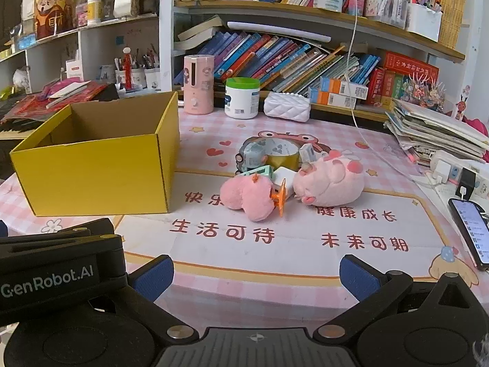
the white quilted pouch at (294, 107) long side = 12.4 centimetres
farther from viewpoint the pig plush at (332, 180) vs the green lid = the green lid
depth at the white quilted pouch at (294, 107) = 64.9 centimetres
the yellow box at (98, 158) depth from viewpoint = 28.0 centimetres
